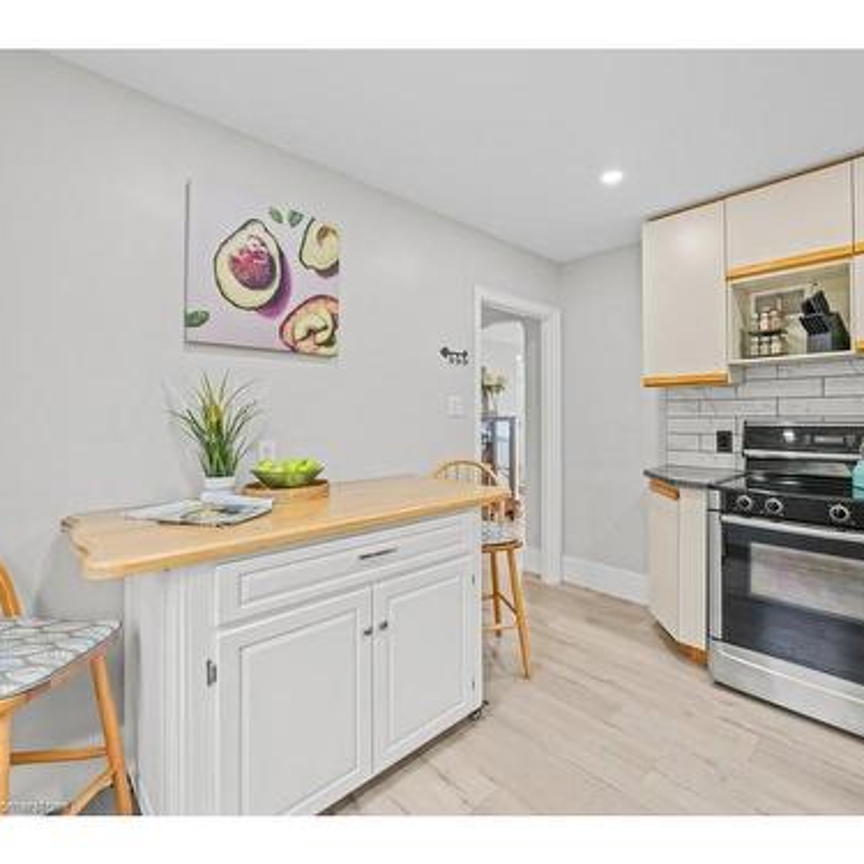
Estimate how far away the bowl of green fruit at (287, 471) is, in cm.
175.8
